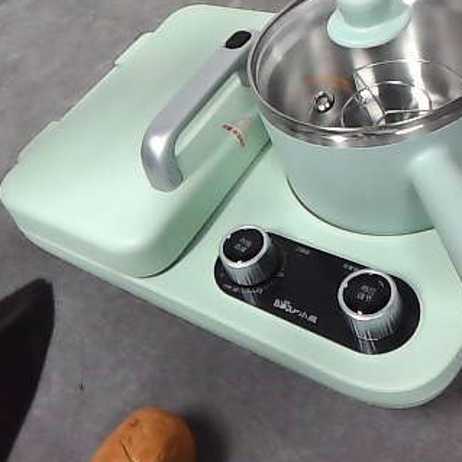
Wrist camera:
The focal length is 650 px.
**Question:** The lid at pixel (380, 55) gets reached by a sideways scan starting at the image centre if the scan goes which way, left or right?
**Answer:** right

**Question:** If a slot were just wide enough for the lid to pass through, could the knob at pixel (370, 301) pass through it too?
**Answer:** yes

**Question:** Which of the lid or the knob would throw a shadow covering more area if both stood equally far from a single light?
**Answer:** the lid

